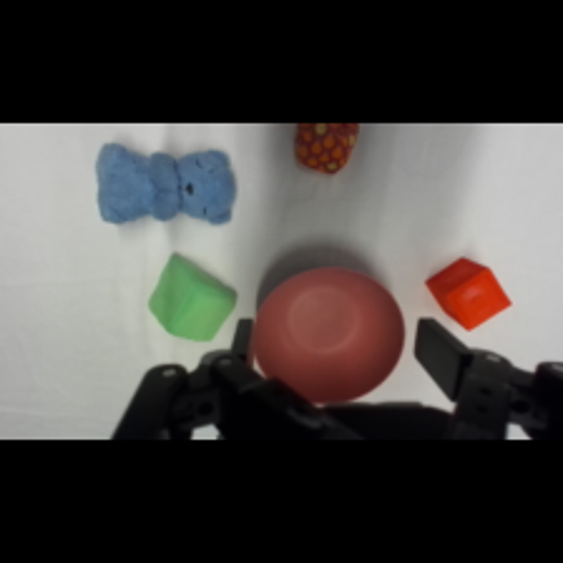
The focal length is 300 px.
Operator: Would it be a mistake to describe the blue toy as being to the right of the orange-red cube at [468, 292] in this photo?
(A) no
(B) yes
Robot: B
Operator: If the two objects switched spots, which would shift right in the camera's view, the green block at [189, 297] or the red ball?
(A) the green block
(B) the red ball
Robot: A
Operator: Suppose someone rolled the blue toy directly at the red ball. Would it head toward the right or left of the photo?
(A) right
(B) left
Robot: A
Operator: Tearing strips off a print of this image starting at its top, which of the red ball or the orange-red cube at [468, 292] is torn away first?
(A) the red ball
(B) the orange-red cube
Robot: A
